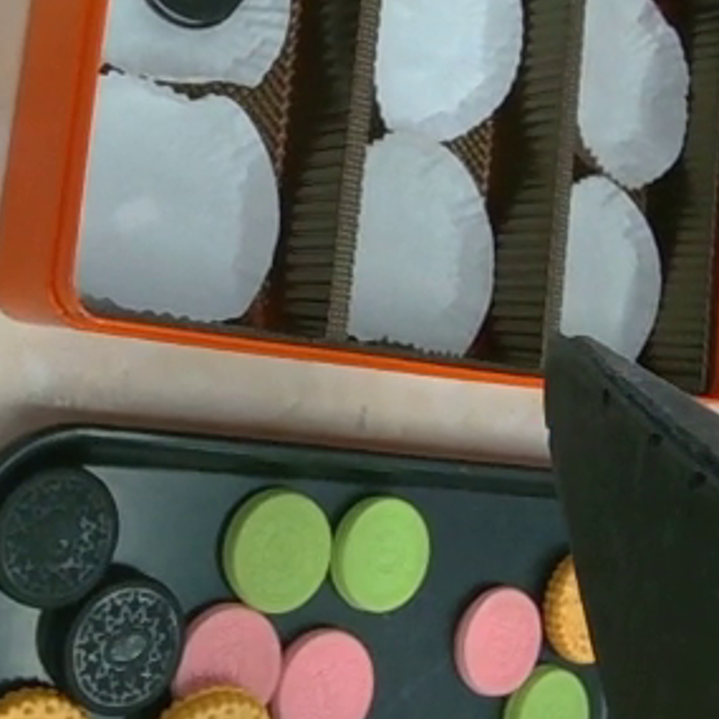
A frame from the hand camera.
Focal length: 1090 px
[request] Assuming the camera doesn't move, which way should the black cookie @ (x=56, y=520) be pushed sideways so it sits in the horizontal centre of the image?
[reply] Right.
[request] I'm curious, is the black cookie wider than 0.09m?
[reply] No.
